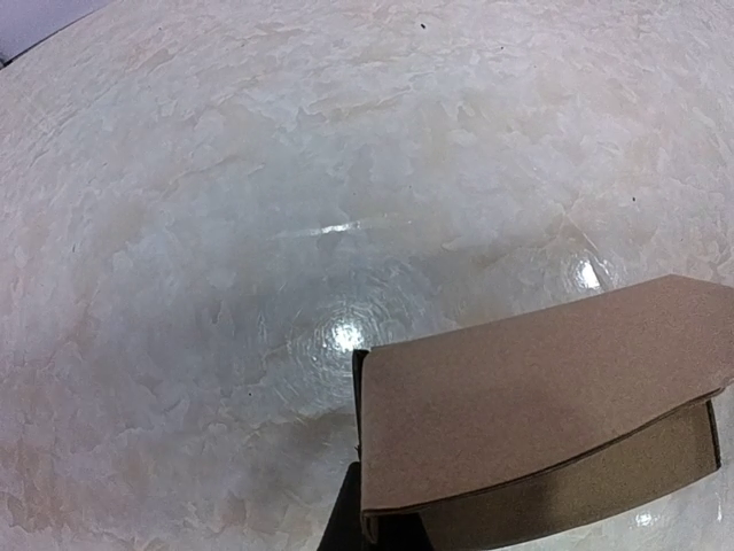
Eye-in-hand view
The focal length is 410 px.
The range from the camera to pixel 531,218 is 22.5 cm.
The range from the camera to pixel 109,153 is 27.4 cm.
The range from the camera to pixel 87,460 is 19.9 cm.
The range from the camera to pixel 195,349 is 21.8 cm.
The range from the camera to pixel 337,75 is 27.3 cm.
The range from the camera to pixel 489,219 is 22.7 cm.
